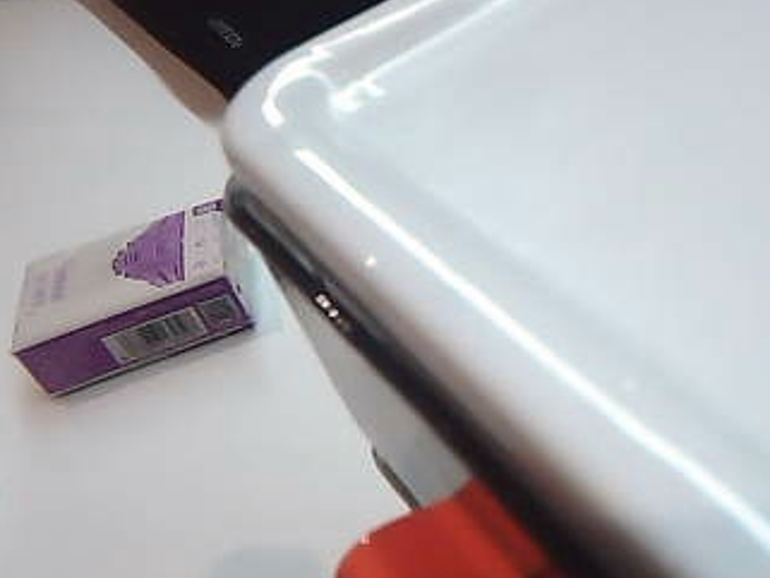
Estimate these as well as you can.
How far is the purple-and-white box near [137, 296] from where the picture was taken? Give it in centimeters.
It's roughly 36.5 cm from the lens.
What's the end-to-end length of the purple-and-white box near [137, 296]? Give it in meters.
Probably 0.075 m.
